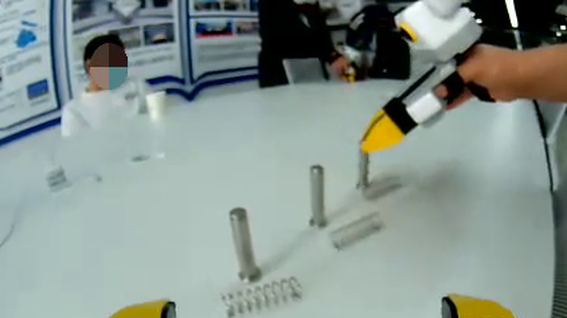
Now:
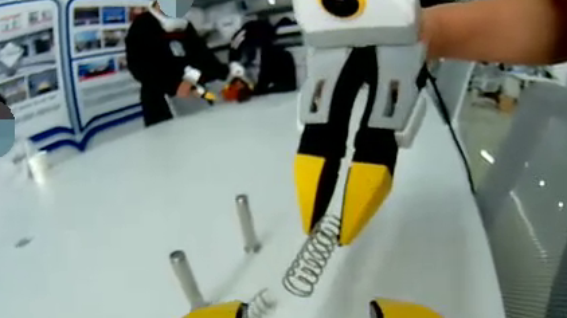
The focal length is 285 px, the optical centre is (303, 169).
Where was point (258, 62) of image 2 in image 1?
[374, 47]
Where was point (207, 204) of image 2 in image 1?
[327, 153]
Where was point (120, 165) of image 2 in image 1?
[239, 114]
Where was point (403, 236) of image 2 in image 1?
[488, 206]
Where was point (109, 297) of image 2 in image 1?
[232, 204]
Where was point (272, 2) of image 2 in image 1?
out of view
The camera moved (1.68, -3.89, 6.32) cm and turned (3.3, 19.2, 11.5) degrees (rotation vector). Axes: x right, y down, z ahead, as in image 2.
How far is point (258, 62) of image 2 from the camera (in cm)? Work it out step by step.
Same point in image 1: (374, 47)
Lens distortion: too large to triangulate
Depth by eye ≈ 228.3 cm
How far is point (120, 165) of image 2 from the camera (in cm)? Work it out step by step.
Same point in image 1: (239, 114)
Lens distortion: too large to triangulate
Depth by eye ≈ 61.3 cm
